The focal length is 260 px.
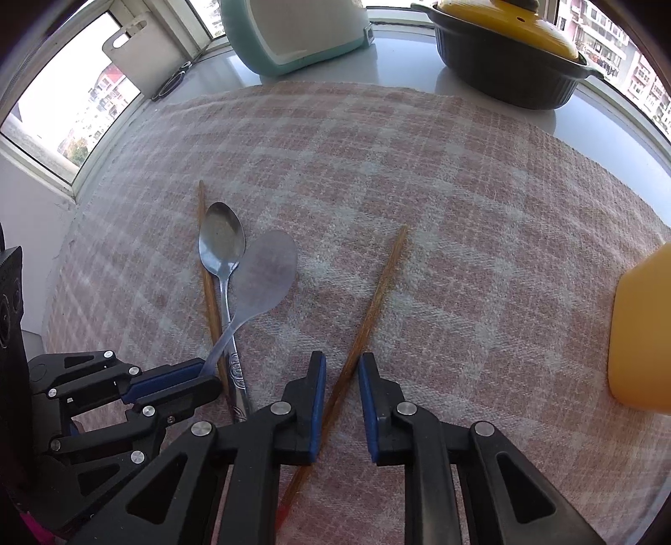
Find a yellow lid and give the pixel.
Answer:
[505, 21]

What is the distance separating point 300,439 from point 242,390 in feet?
0.27

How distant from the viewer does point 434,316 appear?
12.5cm

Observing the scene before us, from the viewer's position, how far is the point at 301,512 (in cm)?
11.0

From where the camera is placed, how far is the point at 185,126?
0.771 feet

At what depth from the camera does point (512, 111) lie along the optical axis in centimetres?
14.8

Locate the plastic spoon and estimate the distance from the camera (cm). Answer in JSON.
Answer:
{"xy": [263, 273], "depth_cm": 15.2}

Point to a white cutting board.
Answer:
(142, 58)

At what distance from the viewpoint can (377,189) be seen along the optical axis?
0.492ft

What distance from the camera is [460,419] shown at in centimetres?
10.9

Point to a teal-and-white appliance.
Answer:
(293, 33)

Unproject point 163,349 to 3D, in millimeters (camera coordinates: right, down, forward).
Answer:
(-130, 43, 157)

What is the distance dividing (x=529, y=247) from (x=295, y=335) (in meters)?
0.15

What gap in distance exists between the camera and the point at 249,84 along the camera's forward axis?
0.23 meters

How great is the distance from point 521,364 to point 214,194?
241mm

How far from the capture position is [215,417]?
0.14m

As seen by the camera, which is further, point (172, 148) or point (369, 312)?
point (172, 148)

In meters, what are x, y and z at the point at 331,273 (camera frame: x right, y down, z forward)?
(-0.004, -0.010, 0.142)

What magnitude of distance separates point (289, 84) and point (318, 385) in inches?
11.25

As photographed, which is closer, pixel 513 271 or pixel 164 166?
pixel 513 271

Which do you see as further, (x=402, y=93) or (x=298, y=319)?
(x=402, y=93)
